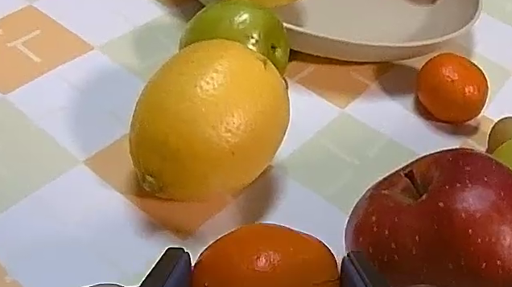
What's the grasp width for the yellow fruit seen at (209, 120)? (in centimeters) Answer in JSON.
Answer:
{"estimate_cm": 5.5}
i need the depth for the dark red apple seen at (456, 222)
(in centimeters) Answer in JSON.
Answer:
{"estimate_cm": 16.9}
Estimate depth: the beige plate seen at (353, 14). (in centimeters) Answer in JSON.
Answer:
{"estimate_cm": 34.5}
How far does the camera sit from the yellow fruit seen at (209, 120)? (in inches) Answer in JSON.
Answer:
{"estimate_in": 7.8}
